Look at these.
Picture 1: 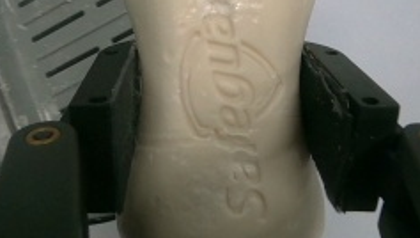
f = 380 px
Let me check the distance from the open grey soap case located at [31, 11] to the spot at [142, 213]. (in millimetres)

108

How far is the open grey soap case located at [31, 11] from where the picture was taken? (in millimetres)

150

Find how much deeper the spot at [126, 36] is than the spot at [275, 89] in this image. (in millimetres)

60

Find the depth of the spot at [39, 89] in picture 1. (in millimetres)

151

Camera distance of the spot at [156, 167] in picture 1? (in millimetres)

84

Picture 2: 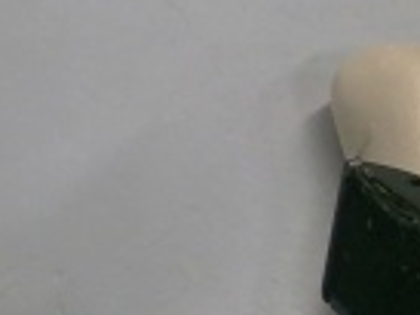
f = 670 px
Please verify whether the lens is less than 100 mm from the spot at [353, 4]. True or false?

false

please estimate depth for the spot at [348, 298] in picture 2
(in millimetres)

107

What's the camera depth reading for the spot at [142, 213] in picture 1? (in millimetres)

86

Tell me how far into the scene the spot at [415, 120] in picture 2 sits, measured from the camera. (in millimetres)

179

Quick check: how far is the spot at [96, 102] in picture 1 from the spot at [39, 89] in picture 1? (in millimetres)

91

